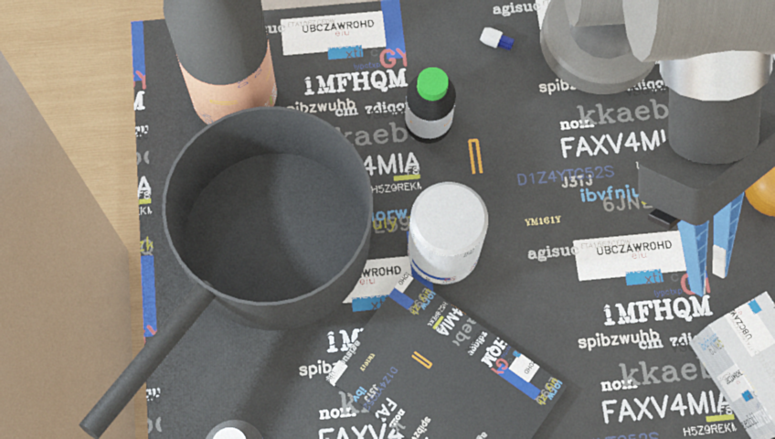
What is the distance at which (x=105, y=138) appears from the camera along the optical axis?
2.23 m

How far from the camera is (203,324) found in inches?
49.29

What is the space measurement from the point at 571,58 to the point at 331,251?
1.073 feet

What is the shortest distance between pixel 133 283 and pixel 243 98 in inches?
40.09

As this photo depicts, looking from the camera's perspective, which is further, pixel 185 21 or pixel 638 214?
pixel 638 214

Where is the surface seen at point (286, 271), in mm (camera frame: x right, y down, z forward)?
(-104, 53, 1267)

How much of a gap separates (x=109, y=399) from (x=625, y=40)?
629 millimetres

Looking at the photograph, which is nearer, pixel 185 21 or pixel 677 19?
pixel 677 19

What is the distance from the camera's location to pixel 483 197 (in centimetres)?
129.9

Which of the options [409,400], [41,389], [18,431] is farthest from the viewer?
[41,389]

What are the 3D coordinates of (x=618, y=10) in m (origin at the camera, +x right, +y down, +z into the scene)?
(0.222, -0.201, 1.188)

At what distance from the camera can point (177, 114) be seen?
4.341 feet

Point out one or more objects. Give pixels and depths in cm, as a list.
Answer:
- pot (257, 231): 127.9 cm
- plug (496, 38): 134.4 cm

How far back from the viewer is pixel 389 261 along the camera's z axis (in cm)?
127.6

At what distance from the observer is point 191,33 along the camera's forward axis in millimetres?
1084

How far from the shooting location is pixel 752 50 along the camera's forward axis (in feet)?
2.72

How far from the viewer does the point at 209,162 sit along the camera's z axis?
125.9 cm

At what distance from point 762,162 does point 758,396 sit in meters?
0.32
